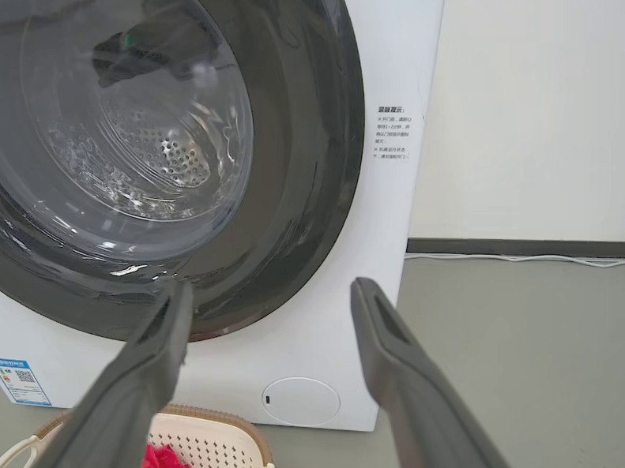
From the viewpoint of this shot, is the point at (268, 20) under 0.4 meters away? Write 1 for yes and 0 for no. 1
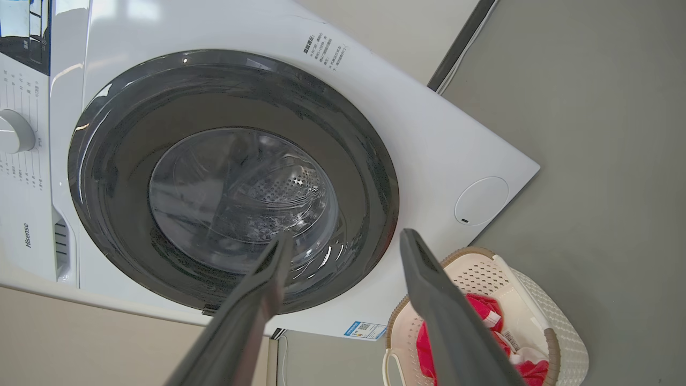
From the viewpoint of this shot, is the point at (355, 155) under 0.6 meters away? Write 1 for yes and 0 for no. 1
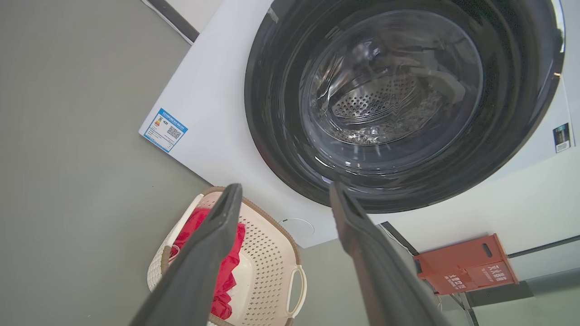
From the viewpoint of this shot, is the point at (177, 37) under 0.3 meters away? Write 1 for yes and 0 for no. 0
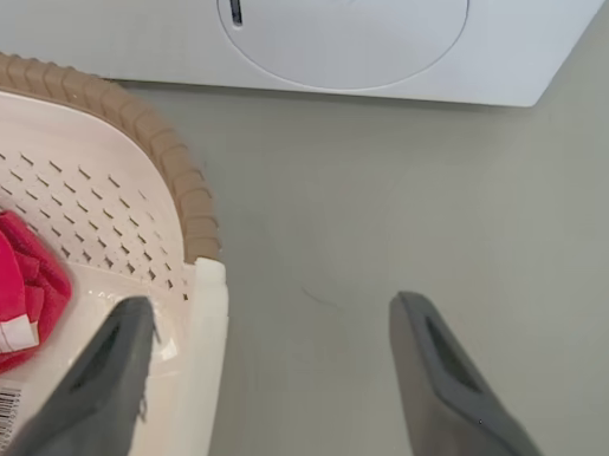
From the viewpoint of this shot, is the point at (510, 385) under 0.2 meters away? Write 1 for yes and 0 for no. 0
